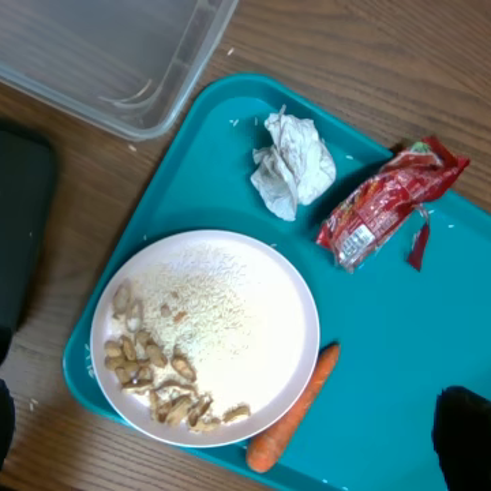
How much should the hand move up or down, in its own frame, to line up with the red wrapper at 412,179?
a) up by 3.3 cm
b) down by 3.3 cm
b

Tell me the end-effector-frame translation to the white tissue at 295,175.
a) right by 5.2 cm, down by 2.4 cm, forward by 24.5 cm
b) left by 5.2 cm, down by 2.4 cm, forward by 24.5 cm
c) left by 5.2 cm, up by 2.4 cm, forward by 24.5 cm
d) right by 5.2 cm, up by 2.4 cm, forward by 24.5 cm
a

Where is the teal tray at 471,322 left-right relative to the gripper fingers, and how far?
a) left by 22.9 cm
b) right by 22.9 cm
b

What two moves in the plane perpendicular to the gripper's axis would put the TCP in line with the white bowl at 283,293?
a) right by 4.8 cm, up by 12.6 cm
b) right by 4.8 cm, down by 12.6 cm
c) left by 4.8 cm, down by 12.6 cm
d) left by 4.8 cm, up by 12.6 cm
b

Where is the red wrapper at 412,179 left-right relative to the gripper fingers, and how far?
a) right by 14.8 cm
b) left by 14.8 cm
a

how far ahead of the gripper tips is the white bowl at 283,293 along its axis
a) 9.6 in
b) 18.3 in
a

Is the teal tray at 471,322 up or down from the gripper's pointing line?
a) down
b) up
a

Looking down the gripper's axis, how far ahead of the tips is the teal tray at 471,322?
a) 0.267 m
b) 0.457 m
a

